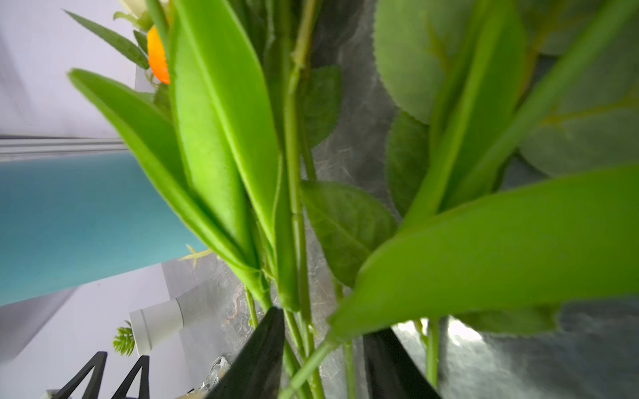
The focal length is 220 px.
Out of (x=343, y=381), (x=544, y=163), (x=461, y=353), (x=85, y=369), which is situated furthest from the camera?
(x=85, y=369)

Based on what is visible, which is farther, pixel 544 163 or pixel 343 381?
pixel 343 381

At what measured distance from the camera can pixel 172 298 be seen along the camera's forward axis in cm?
55.3

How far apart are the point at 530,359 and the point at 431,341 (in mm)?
32

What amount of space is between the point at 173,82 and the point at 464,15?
87mm

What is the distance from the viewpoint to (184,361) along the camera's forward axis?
656 millimetres

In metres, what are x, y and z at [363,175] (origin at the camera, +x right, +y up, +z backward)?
(0.021, 0.009, -0.111)

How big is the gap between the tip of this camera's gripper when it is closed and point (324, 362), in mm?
88

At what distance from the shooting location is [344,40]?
105 mm

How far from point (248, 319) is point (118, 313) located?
1.951 feet

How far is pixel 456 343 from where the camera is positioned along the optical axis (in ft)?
0.31

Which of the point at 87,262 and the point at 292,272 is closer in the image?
the point at 292,272

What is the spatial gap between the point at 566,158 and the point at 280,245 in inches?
3.53

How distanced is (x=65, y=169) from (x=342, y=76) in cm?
18.5

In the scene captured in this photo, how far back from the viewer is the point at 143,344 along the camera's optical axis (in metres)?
0.47

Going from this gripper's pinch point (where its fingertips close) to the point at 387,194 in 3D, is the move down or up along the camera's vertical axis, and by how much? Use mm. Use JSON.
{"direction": "up", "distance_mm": 51}

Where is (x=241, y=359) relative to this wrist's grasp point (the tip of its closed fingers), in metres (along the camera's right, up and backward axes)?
(-0.024, 0.005, 0.029)

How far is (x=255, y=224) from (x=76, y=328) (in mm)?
776

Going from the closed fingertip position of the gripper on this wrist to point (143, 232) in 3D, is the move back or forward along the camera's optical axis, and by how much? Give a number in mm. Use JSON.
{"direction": "forward", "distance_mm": 71}

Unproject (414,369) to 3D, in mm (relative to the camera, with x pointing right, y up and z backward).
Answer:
(26, -46, -63)

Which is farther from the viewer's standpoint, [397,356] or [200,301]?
[200,301]

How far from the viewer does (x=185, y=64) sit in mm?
63

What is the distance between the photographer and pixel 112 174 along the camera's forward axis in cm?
15.7

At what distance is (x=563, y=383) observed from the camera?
7.2 centimetres

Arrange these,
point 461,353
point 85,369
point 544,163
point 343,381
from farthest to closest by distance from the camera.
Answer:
point 85,369 > point 343,381 > point 461,353 > point 544,163

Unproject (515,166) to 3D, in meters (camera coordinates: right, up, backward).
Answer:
(0.062, 0.008, -0.071)

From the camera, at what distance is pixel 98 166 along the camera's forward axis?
0.16 m
